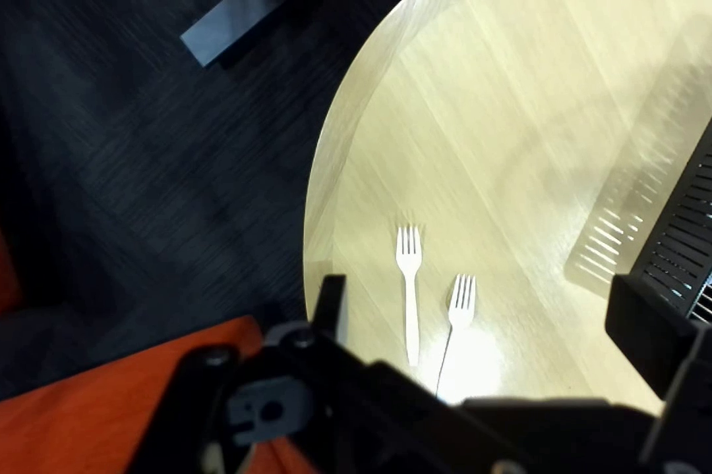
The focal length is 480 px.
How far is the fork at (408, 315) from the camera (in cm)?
53.6
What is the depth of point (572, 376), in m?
0.54
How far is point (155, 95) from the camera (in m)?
0.98
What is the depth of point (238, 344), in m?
0.82
